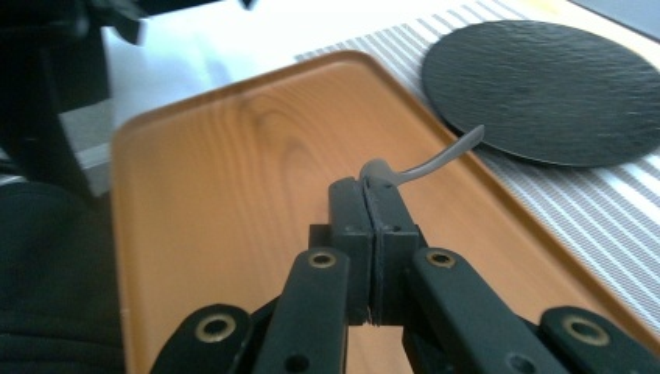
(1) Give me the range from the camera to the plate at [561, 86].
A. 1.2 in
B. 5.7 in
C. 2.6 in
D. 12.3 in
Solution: D. 12.3 in
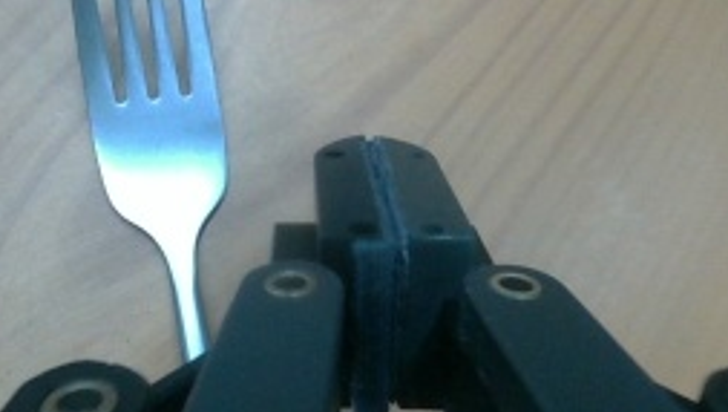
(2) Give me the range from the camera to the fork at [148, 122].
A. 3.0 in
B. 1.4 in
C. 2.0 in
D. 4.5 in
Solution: D. 4.5 in
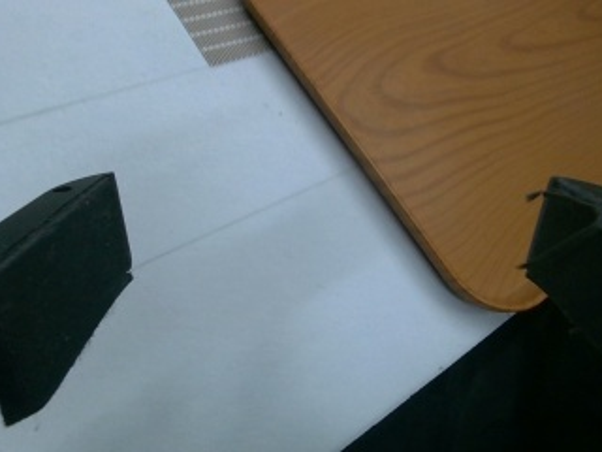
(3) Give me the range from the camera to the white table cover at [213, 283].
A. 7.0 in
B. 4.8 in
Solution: A. 7.0 in
